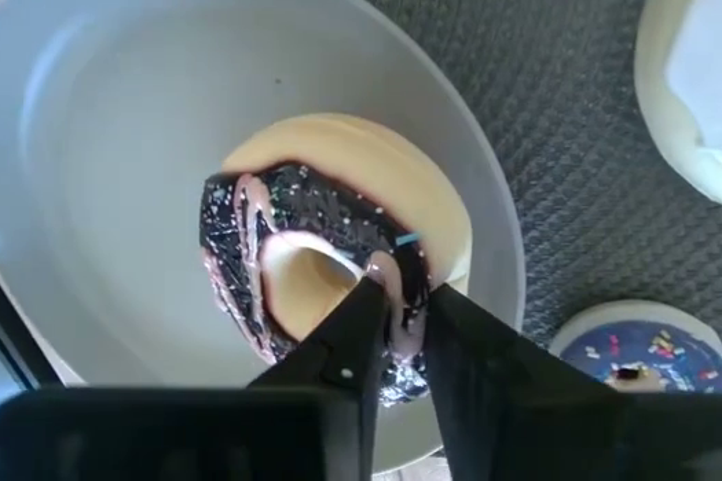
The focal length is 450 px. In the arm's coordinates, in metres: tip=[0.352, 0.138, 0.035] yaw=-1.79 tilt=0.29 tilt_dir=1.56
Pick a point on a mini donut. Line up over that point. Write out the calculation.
Mini donut: pixel (332, 206)
Going straight down, the gripper lands at: (405, 310)
Gap right in the picture ~ -0.016 m
Gap up in the picture ~ 0.027 m
Picture right, in the arm's axes = (cos(yaw), sin(yaw)) = (cos(-1.79), sin(-1.79)) = (-0.217, -0.976)
Picture up, in the arm's axes = (-sin(yaw), cos(yaw)) = (0.976, -0.217)
Move = gap right * picture right + gap up * picture up = -0.016 * (-0.217, -0.976) + 0.027 * (0.976, -0.217) = (0.030, 0.010) m
New position = tip + move = (0.352, 0.138) + (0.030, 0.010) = (0.382, 0.148) m
Distance to move = sqrt(0.030**2 + 0.010**2) = 0.032 m
Lined up before moving (within 0.02 m)? 0.032 >= 0.02, so no
